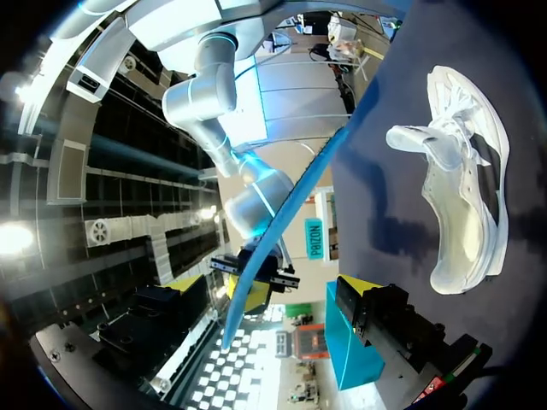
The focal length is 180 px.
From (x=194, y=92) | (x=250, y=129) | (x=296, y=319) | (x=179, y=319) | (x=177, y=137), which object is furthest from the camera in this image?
(x=177, y=137)

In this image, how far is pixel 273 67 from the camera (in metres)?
2.041

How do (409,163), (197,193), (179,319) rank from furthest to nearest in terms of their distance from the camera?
1. (197,193)
2. (409,163)
3. (179,319)

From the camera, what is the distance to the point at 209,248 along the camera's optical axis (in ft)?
22.415

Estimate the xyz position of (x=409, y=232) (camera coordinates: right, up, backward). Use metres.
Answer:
(0.312, -0.053, -0.320)

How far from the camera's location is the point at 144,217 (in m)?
3.973

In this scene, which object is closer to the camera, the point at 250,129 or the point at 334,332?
the point at 334,332

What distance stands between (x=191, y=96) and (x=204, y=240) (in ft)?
22.775

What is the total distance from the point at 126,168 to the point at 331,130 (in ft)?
16.063

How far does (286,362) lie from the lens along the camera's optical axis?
14.419ft

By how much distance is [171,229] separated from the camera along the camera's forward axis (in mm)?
4931

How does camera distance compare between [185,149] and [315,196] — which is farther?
[185,149]

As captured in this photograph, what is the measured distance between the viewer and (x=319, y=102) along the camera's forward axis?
2.080 meters

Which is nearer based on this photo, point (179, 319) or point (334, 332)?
point (179, 319)

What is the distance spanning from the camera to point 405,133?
112 mm

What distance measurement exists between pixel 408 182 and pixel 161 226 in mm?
5542

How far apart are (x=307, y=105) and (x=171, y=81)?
5528 mm

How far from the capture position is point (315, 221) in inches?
71.32

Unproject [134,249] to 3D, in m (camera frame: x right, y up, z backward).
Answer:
(-3.687, -1.090, -3.738)

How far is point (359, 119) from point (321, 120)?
1814 mm

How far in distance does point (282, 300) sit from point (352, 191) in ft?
7.901

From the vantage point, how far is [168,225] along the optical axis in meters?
4.853

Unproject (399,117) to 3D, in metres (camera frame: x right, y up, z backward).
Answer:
(0.286, 0.206, -0.291)
